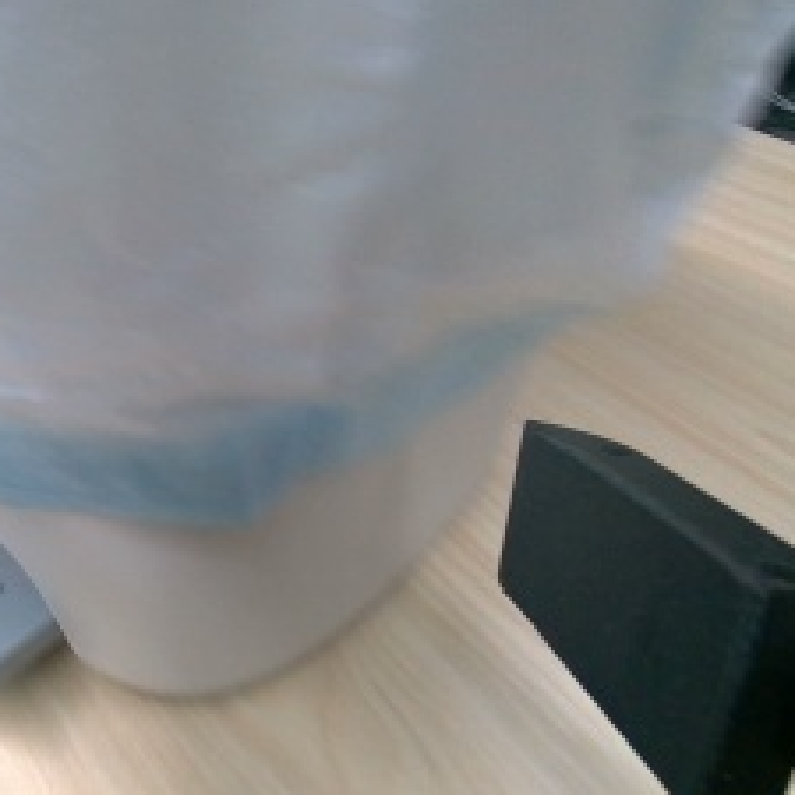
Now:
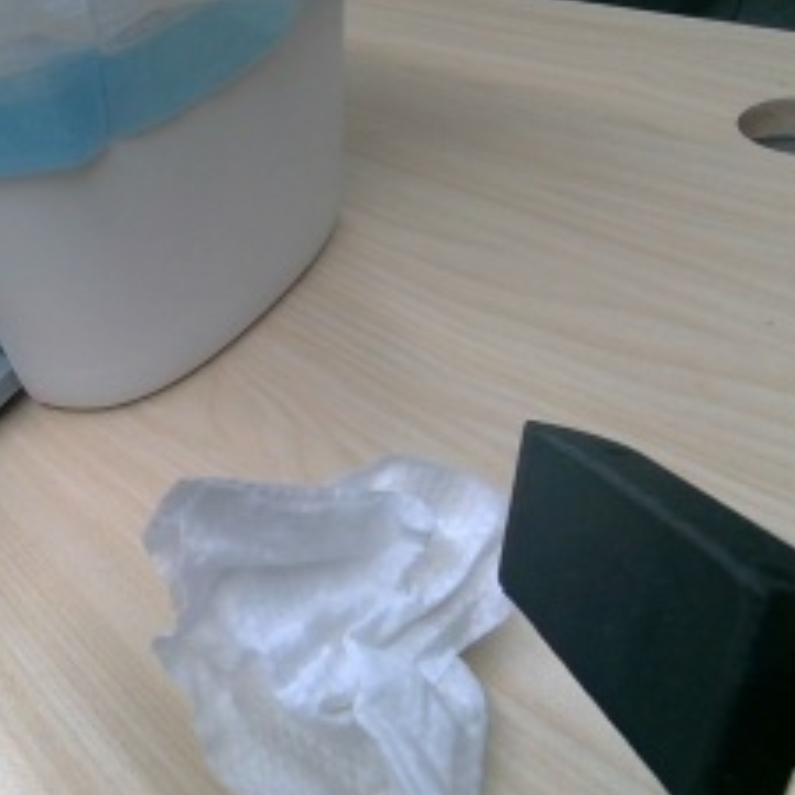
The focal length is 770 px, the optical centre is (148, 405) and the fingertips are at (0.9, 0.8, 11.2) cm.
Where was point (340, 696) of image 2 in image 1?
out of view
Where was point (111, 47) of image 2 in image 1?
[348, 397]
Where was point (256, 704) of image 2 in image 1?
out of view
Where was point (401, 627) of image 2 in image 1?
out of view
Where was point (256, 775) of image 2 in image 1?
out of view
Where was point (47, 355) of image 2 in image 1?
[120, 649]
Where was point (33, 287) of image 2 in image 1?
[122, 602]
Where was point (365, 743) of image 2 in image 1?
out of view
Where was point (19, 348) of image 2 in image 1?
[79, 630]
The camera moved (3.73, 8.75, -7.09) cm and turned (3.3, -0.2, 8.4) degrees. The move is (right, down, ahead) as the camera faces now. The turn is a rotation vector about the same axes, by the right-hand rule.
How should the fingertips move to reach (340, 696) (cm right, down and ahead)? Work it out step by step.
Same point in image 1: out of view, so can't triangulate
Depth by eye: about 16.7 cm
Right of the camera = (x - centre x) * depth / focal length = (340 - 148) * 16.7 / 770 = 4.2 cm
Down from the camera = (y - centre y) * depth / focal length = (696 - 405) * 16.7 / 770 = 6.3 cm
Offset = (right, down, depth) - fingertips = (4.2, 6.3, 16.7) - (0.9, 0.8, 11.2) = (3.3, 5.5, 5.5) cm
Between the fingers? no
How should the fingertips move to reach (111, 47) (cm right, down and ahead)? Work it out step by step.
Same point in image 1: (348, 397)
Lens distortion: small
Without the rotation = (348, 397) rotated by (-3.3, 0.2, -8.4) degrees = (351, 412)
Disparity in y = 412 - 47 = 365 px
Pixels from centre = 412 - 405 = 7 px
Depth = (focal length * move down - pixels from centre * move ahead) / disparity = (770 * 8.75 - 7 * (-7.09)) / 365 = (6737.5 - (-49.63)) / 365 = 6787.13 / 365 = 18.6 cm
Right of the camera = (x - centre x) * depth / focal length = (111 - 148) * 18.6 / 770 = -0.9 cm
Down from the camera = (y - centre y) * depth / focal length = (47 - 405) * 18.6 / 770 = -8.6 cm
Offset = (right, down, depth) - fingertips = (-0.9, -8.6, 18.6) - (0.9, 0.8, 11.2) = (-1.8, -9.4, 7.4) cm
Between the fingers? no
